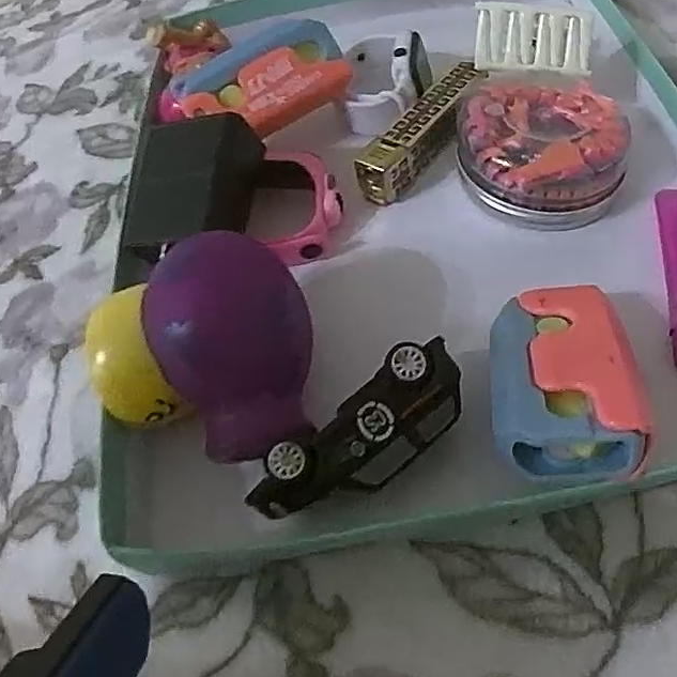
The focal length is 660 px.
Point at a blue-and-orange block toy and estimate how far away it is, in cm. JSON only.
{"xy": [573, 413], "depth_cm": 16.7}
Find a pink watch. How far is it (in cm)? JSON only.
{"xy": [288, 167], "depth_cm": 25.3}
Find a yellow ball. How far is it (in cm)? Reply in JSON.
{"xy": [127, 380], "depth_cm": 18.8}
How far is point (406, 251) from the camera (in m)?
0.249
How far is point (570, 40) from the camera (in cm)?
24.7
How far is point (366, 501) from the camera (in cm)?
20.4
